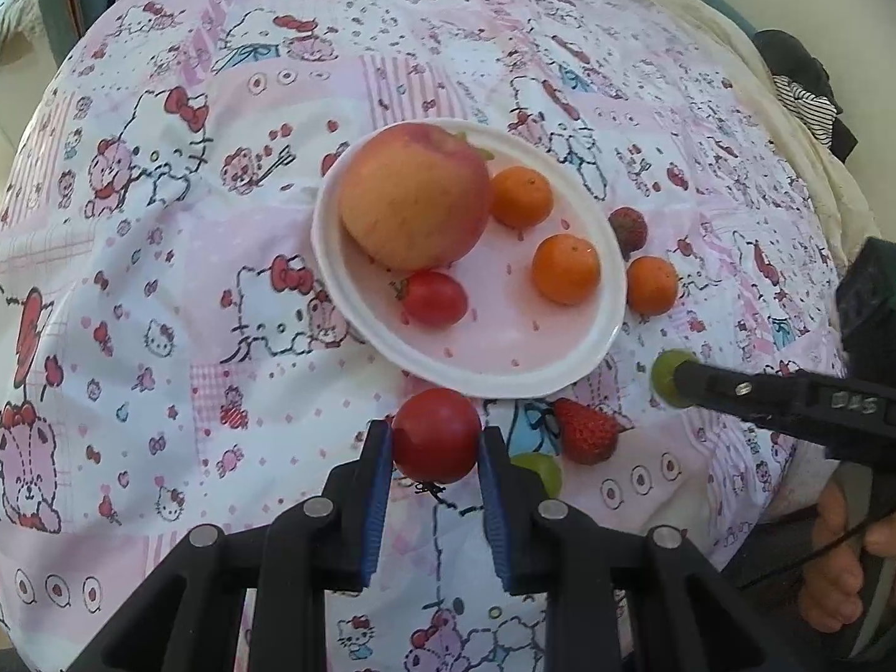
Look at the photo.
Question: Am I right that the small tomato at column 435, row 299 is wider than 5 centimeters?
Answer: no

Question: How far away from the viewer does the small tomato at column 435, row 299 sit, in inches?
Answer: ~7.8 inches

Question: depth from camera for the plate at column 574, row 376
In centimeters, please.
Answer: ~19.7 centimeters

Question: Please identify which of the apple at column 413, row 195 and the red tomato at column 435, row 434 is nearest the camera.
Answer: the red tomato

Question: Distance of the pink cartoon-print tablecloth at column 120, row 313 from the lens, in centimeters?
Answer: ~14.0 centimeters

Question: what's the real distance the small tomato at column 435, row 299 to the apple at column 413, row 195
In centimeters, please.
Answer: ~5.7 centimeters

